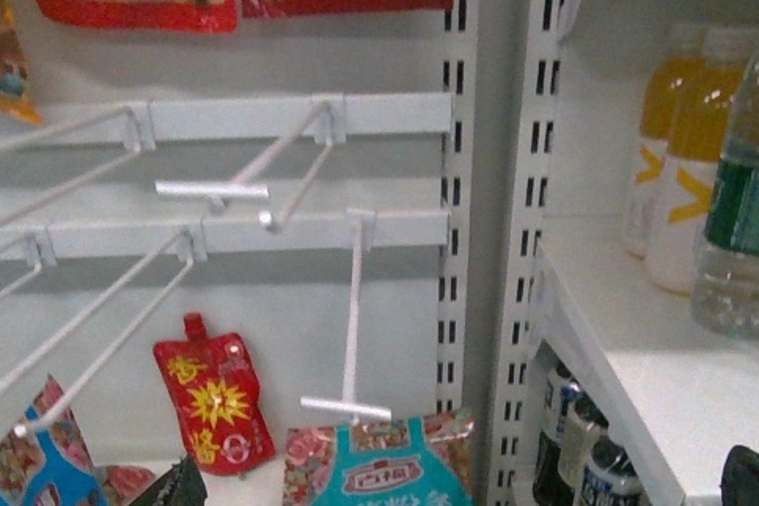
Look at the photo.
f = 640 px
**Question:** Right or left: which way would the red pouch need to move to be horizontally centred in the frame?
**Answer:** right

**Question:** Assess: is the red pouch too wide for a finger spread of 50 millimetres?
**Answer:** Yes.

